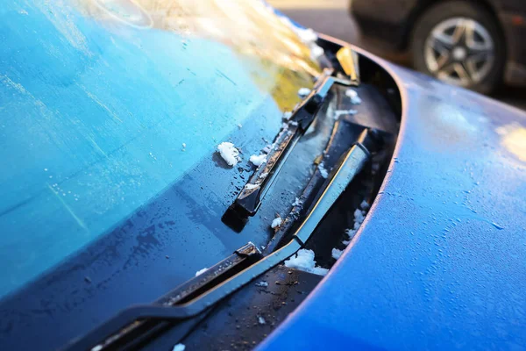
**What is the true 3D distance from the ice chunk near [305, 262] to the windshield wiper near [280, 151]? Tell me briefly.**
Around 0.21 m.

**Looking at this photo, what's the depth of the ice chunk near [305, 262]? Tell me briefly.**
Roughly 1.18 m from the viewpoint.

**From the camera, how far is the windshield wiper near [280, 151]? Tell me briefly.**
It's about 1.31 m away.

